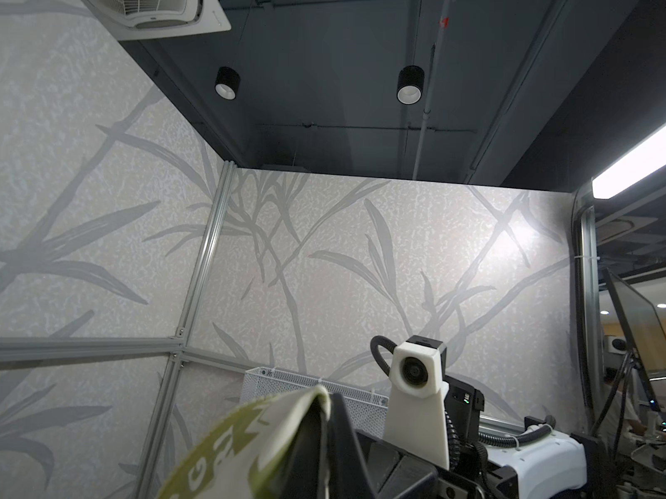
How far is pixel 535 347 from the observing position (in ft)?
2.241

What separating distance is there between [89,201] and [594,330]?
1108mm

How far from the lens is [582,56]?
1.934 meters

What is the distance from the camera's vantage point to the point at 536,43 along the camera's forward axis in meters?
2.089

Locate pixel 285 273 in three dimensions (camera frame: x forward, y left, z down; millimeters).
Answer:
(844, 145, 69)

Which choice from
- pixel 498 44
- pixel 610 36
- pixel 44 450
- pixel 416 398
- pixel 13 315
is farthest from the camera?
pixel 498 44

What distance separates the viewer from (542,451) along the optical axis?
375 mm

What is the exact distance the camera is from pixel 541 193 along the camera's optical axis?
772 millimetres

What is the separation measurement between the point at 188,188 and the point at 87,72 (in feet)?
1.069

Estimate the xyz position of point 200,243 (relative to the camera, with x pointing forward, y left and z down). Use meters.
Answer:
(0.874, 0.420, -0.016)

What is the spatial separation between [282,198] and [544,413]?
86.3 cm

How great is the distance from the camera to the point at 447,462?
0.663 feet

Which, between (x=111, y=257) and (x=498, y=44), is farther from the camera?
(x=498, y=44)

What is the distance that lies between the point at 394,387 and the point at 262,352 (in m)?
0.646

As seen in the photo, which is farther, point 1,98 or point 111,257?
point 111,257

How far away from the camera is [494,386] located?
67.6 centimetres

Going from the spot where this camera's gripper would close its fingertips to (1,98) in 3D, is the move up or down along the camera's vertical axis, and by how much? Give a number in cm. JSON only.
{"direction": "up", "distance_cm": 26.0}

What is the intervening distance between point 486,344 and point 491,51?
2813mm

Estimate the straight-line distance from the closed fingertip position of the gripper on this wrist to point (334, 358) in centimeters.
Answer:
70.0

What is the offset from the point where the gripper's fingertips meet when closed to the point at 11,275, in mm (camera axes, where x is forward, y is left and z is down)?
(349, 519, -11)

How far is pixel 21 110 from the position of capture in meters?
0.426

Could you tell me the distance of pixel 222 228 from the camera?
0.920m

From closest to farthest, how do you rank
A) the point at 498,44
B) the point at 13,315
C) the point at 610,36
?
the point at 13,315 → the point at 610,36 → the point at 498,44

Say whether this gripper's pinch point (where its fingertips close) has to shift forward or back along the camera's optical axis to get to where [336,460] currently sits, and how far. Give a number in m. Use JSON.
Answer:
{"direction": "back", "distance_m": 0.028}

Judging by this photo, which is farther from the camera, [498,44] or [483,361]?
[498,44]

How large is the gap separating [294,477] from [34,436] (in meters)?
0.745

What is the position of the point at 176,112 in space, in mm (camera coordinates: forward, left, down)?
(719, 409, -333)
